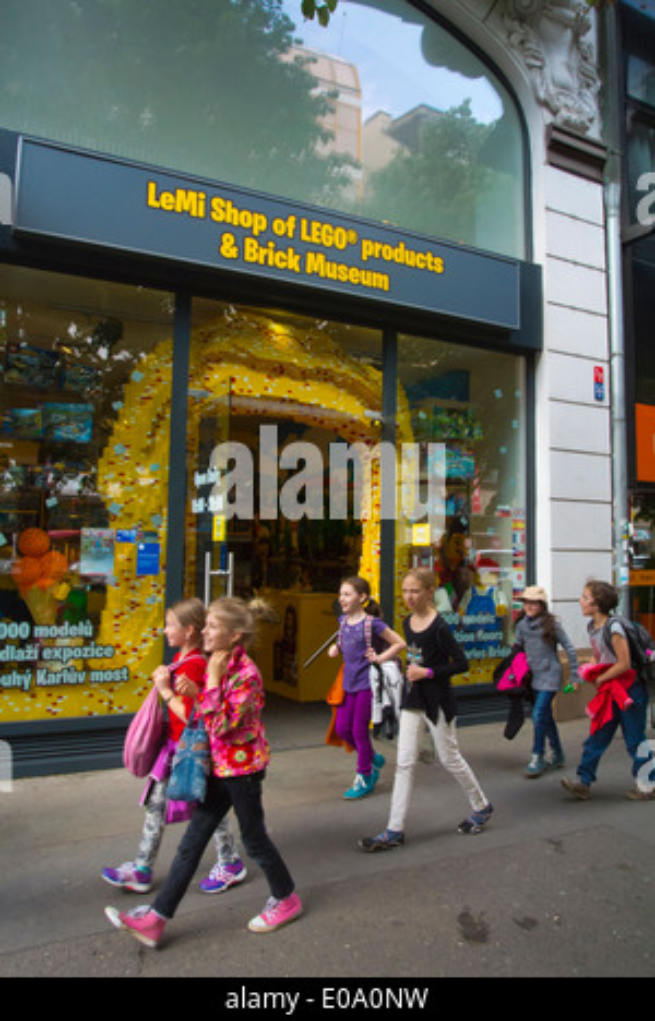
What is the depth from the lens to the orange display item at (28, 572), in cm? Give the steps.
Edge pixels: (26, 556), (26, 587)
True span parallel to the image plane ≈ 23.4 cm
Apparent span = 587 - 556 = 31 px
Focal length ≈ 740 px
Distance = focal length · true span / apparent span = 740 · 23.4 / 31 = 558.6 cm
